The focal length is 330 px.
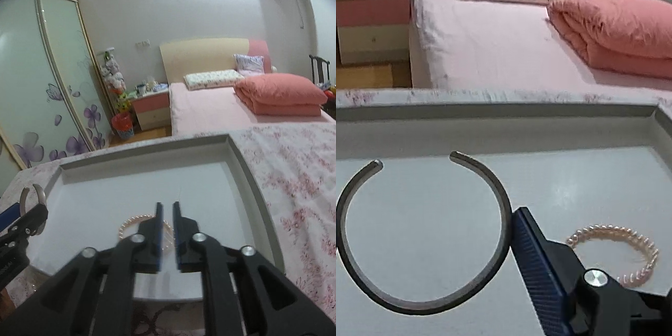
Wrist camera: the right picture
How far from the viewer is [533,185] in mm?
250

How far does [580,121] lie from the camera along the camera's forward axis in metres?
0.30

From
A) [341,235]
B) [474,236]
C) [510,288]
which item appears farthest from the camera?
[474,236]

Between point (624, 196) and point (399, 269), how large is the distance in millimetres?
183

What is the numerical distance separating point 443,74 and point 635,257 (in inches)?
35.14

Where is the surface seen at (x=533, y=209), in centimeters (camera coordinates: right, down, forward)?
(2.1, 2.9, 23.3)

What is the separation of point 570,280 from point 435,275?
0.12 meters

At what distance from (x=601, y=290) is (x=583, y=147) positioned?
22.9cm

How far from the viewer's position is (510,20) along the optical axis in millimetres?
1410

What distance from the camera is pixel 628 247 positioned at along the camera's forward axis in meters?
0.22

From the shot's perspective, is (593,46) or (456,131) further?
(593,46)

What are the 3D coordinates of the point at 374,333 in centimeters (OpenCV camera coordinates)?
(-6.3, 9.0, 14.7)

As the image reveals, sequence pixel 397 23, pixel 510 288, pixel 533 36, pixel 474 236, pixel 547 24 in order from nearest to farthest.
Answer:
pixel 510 288, pixel 474 236, pixel 533 36, pixel 547 24, pixel 397 23

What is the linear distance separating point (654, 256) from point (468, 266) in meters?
0.13

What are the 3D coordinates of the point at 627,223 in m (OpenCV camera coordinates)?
(0.097, 0.044, 0.238)

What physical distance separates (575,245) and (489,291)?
0.07 metres

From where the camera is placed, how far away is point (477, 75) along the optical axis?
1001mm

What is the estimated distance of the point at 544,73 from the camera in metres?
1.08

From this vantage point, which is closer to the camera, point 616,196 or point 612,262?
point 612,262

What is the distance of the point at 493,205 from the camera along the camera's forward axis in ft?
0.75

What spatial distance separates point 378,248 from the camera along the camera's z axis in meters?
0.18

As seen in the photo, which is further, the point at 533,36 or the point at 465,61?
the point at 533,36

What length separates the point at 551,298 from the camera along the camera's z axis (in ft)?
0.27
